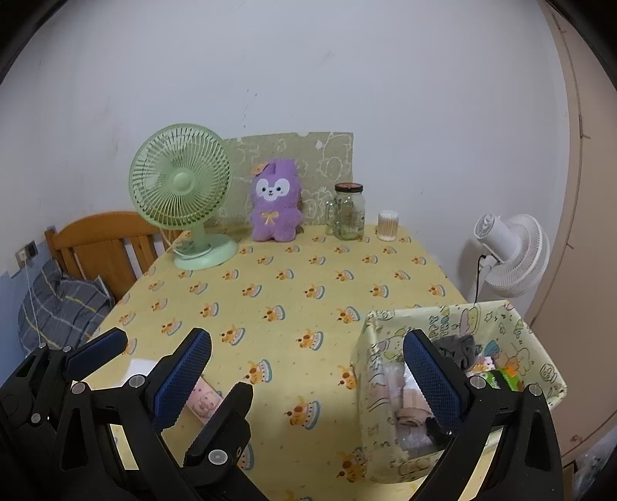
Along the viewing axis, pixel (327, 303) lies beyond pixel (497, 340) by 17.7 cm.
A string stretched from pixel (270, 297) to pixel (317, 401) would measure 21.2 cm.
A string stretched from pixel (388, 211) to pixel (282, 163) would measure 30.9 cm.
Judging by eye, pixel (461, 410) is 5.6 cm from the camera.
